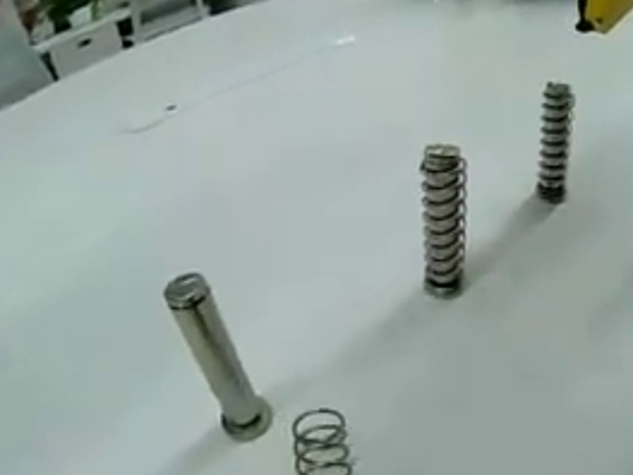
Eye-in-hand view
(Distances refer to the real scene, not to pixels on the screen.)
Going straight from the spot at (420, 226) to the spot at (523, 332) covers 79 mm.
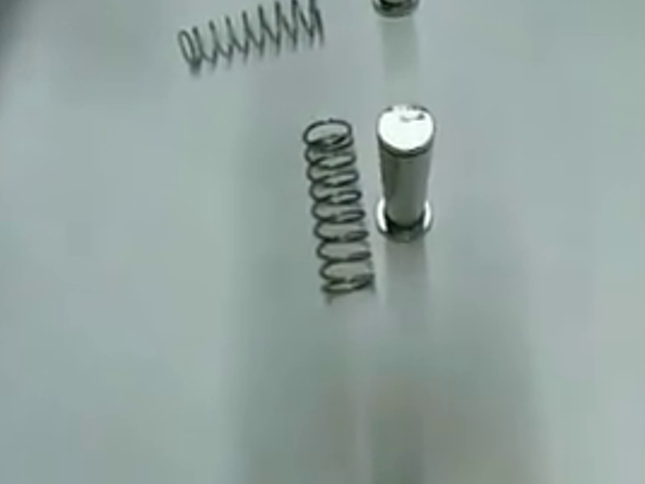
Going straight from the spot at (480, 27) to the spot at (574, 97) covers 43 mm.
